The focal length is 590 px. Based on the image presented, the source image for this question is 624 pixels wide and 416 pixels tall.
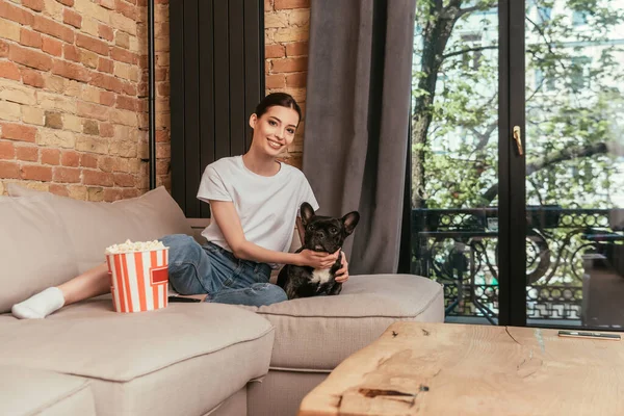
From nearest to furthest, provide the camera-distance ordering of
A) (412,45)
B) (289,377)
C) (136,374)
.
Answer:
(136,374)
(289,377)
(412,45)

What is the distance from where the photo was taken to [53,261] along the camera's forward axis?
1973 millimetres

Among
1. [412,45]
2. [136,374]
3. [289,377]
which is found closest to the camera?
[136,374]

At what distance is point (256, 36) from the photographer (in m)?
3.32

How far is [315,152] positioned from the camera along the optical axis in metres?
3.24

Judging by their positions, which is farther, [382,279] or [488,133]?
[488,133]

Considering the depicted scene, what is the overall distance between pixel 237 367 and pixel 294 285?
0.66m

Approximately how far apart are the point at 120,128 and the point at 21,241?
1.56 meters

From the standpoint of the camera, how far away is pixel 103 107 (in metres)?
3.21

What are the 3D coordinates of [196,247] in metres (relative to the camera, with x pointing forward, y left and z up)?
(2.12, 0.41, -0.14)

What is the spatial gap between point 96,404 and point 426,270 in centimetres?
237

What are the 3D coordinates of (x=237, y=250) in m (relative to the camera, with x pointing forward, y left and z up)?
(2.28, 0.29, -0.16)

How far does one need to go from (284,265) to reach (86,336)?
1144mm

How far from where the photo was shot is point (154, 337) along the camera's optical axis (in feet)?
4.80

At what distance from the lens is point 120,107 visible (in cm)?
336

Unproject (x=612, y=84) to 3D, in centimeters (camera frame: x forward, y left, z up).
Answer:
(306, -155, 64)

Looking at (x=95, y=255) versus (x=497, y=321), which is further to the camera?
(x=497, y=321)

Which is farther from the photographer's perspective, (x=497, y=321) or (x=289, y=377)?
(x=497, y=321)

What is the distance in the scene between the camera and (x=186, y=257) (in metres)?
2.07

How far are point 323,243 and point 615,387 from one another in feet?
4.31

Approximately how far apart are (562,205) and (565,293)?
0.47 metres

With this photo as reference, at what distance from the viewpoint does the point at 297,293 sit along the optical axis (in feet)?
7.57

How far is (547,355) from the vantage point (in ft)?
4.04
